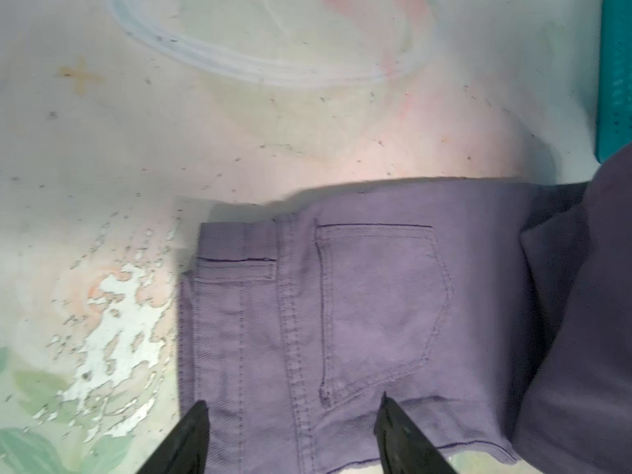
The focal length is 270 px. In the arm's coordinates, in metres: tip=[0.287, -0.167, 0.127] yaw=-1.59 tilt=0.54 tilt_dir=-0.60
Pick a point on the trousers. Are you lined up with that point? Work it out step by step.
Trousers: at (233, 345)
Going straight down, the gripper lands at: (248, 325)
Offset right in the picture ≈ -0.010 m
Offset up in the picture ≈ -0.011 m
Picture right, in the arm's axes = (cos(yaw), sin(yaw)) = (cos(-1.59), sin(-1.59)) = (-0.019, -1.000)
Picture up, in the arm's axes = (-sin(yaw), cos(yaw)) = (1.000, -0.019)
Move = offset right × picture right + offset up × picture up = -0.010 × (-0.019, -1.000) + (-0.011) × (1.000, -0.019) = (-0.011, 0.010) m
Target = tip + move = (0.287, -0.167) + (-0.011, 0.010) = (0.276, -0.157) m
Length of the move = √((-0.011)² + 0.010²) = 0.015 m
Lined up (within 0.02 m)? 0.015 < 0.02, so yes
